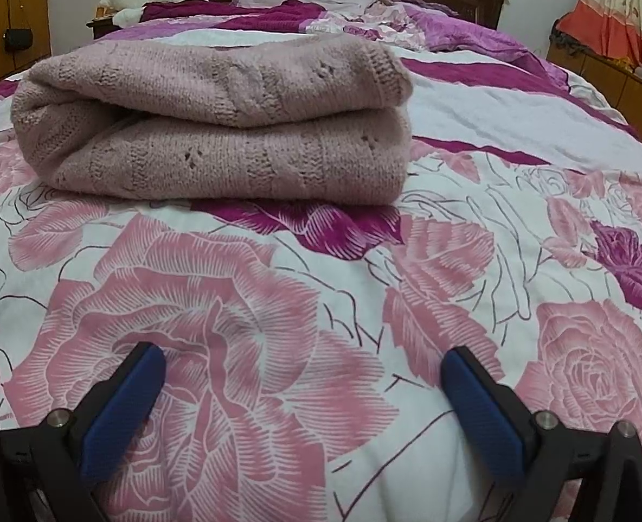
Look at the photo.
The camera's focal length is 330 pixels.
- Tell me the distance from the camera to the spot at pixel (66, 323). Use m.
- 0.09 metres
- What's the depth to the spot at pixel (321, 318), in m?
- 0.11 metres
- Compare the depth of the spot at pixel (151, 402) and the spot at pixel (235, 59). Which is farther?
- the spot at pixel (235, 59)
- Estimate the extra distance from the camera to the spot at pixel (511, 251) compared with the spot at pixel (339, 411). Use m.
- 0.06 metres
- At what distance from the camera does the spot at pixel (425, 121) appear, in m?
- 0.26 metres
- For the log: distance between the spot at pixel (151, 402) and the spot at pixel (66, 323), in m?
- 0.05 metres
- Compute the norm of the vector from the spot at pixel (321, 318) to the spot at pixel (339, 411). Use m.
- 0.03 metres
